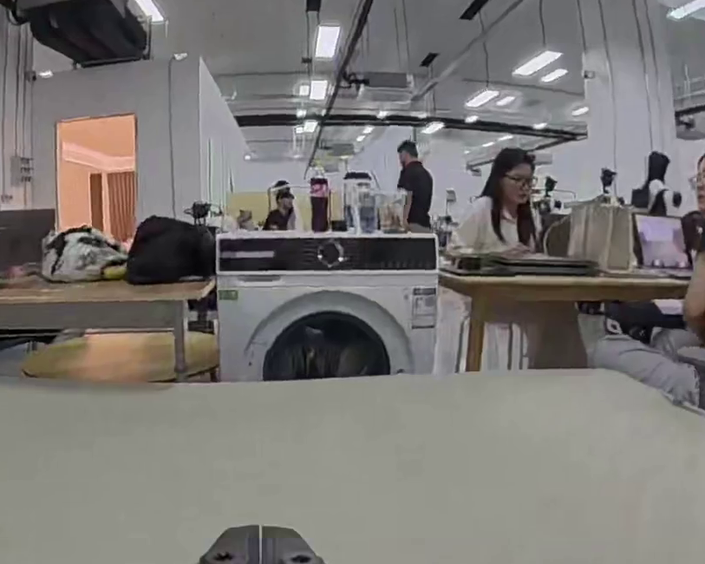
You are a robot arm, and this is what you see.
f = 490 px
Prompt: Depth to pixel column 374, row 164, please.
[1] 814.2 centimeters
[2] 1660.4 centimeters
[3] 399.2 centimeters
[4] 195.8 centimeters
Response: [1]

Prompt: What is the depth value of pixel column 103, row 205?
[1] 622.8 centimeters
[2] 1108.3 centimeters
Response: [1]

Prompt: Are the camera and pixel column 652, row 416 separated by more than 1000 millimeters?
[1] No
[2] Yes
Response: [1]

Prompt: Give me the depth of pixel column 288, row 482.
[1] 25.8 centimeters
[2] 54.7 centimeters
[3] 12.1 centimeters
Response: [2]

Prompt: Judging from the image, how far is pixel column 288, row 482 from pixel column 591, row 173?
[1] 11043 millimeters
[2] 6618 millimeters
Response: [2]

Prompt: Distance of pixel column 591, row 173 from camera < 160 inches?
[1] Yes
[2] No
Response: [2]

